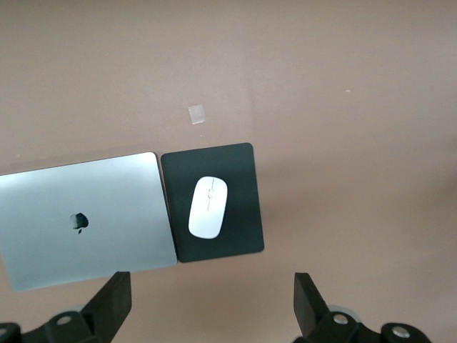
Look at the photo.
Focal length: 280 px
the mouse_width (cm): 5.9
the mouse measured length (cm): 11.4
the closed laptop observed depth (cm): 48.6
